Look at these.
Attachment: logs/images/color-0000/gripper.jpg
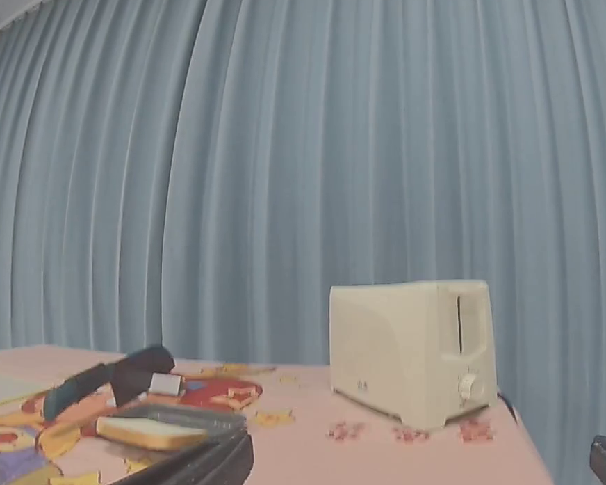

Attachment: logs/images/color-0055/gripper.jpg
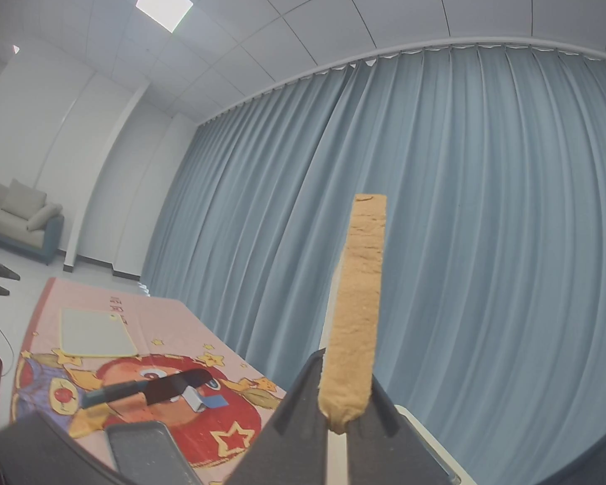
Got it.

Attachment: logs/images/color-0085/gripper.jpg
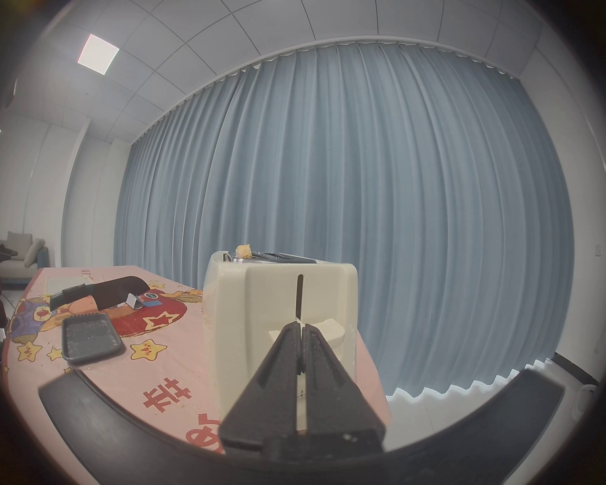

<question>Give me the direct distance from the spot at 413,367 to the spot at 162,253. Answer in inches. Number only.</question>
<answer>91</answer>
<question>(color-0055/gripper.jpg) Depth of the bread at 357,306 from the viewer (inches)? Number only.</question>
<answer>3</answer>
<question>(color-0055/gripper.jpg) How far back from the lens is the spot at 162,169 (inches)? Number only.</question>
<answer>130</answer>
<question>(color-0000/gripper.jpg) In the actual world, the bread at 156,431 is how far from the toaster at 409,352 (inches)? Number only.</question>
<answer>11</answer>
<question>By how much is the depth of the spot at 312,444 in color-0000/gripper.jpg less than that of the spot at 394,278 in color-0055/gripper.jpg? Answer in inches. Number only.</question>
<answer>22</answer>
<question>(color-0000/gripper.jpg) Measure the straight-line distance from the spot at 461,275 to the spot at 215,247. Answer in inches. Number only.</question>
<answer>35</answer>
